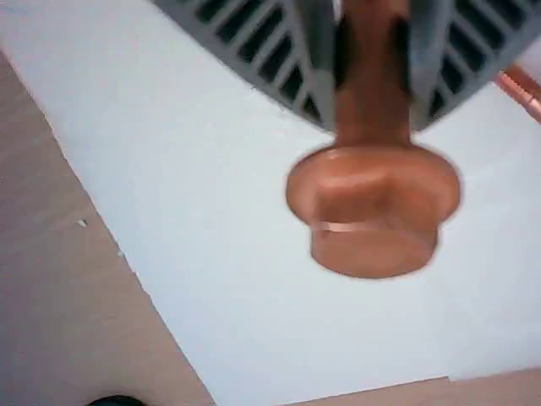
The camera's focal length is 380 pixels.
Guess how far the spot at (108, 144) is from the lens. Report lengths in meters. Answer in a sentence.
The estimated depth of the spot at (108, 144) from the camera is 0.305m.
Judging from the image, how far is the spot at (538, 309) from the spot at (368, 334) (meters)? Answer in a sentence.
The distance of the spot at (538, 309) from the spot at (368, 334) is about 0.145m.
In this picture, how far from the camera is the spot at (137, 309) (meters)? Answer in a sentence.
From the viewpoint of this photo, the spot at (137, 309) is 0.324m away.
